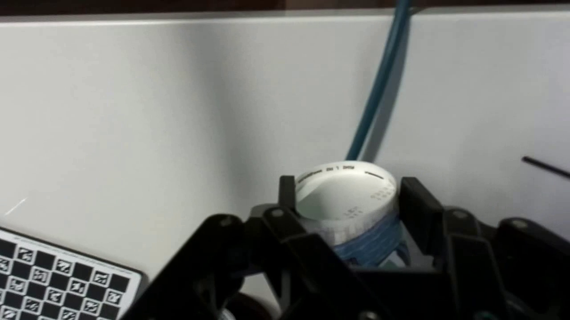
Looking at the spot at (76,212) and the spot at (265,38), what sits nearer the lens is the spot at (265,38).
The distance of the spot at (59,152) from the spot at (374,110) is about 27.1cm.
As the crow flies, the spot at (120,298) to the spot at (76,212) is 11.2cm.
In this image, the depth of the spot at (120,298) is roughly 36.4cm.
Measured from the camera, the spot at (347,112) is 24.8cm away.
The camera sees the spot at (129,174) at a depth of 29.6cm.
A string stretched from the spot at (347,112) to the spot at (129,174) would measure 20.1cm.
